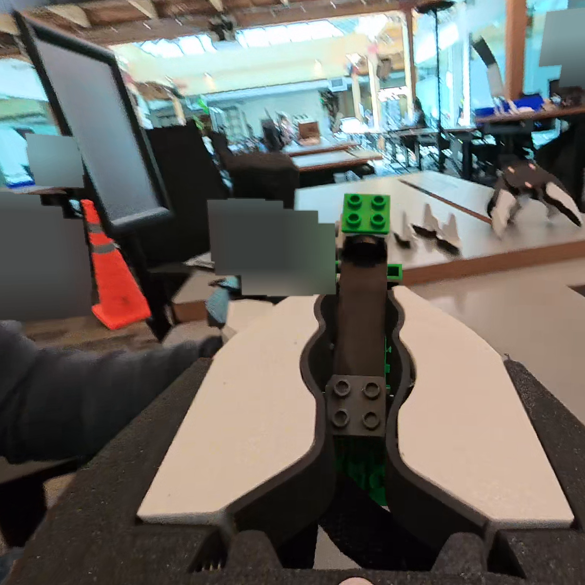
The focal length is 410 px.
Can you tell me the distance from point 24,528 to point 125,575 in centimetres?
59.7

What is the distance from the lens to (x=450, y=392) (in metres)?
0.080

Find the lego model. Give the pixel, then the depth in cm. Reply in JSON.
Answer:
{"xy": [361, 360], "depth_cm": 11.7}

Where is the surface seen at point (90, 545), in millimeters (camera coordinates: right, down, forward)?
(-28, 36, 62)

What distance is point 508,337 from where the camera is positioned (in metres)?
0.430

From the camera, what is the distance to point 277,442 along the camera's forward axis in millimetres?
74

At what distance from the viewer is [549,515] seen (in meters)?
0.055

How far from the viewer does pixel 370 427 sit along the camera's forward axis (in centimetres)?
10.3

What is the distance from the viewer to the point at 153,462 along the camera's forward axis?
7.3 cm

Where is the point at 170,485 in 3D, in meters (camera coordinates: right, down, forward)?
(-0.019, 0.032, 0.069)

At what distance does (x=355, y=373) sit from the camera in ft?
0.378

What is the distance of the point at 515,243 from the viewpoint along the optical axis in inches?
25.11
